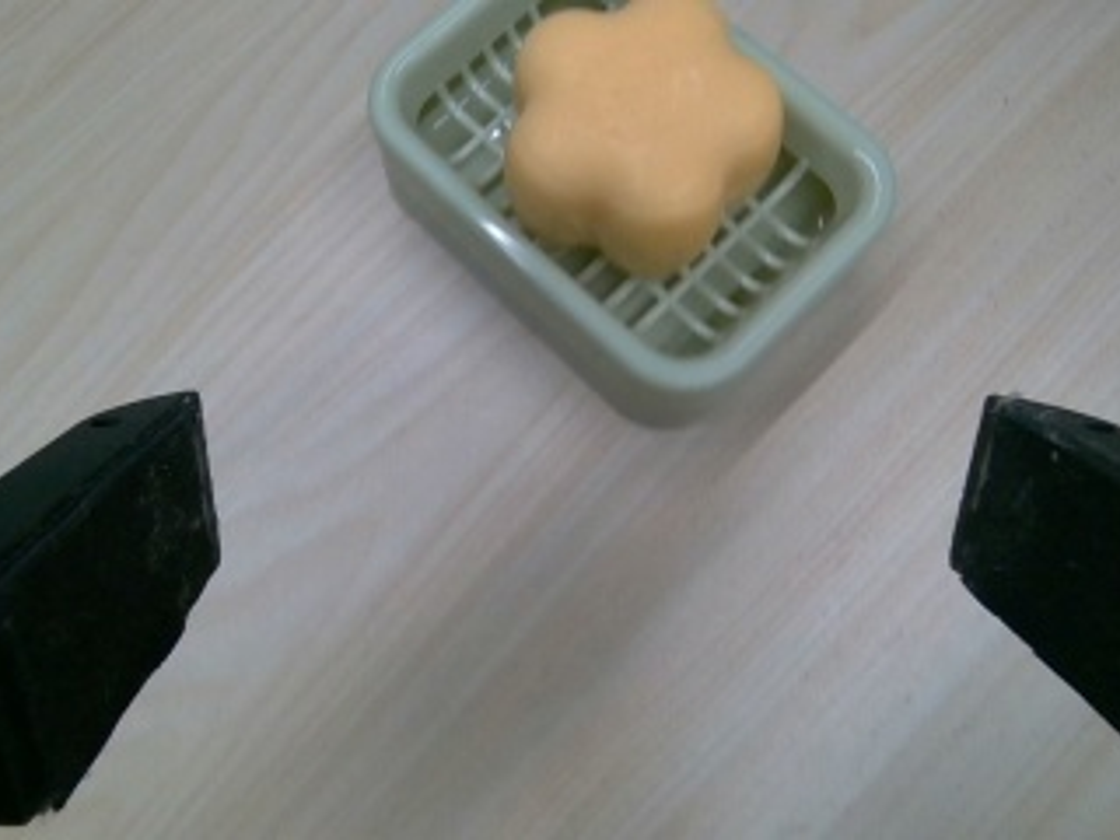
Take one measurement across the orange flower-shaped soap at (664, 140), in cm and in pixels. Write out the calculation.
True span ≈ 6.5 cm
Edge pixels: (505, 140), (782, 140)
Apparent span = 782 - 505 = 277 px
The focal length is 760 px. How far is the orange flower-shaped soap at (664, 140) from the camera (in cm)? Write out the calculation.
Depth = focal length * true span / apparent span = 760 * 6.5 / 277 = 17.8 cm
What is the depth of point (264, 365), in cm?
21.3
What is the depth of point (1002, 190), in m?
0.21
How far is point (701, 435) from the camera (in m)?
0.20
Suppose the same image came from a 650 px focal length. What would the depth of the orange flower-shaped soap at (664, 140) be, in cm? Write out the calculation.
Depth = focal length * true span / apparent span = 650 * 6.5 / 277 = 15.3 cm
